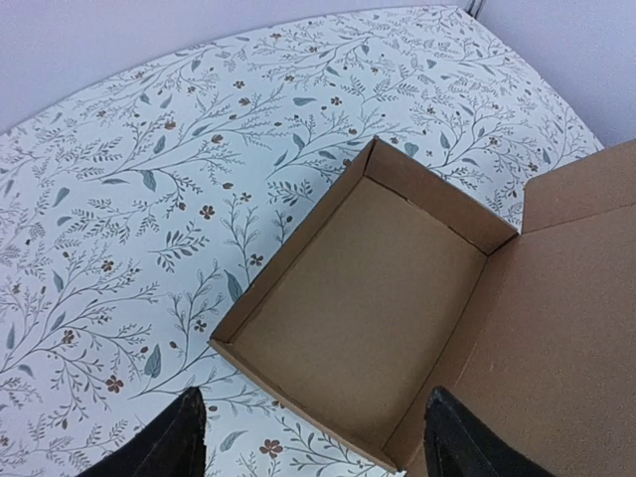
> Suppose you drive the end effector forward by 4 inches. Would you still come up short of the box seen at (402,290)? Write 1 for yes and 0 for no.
1
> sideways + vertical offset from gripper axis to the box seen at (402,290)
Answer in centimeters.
The gripper should go 8.9 centimeters right and 10.8 centimeters down.
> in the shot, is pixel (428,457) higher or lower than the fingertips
Pixel (428,457) is lower in the shot.
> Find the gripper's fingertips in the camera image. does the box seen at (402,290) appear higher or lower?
In the camera image, the box seen at (402,290) appears higher than the gripper's fingertips.
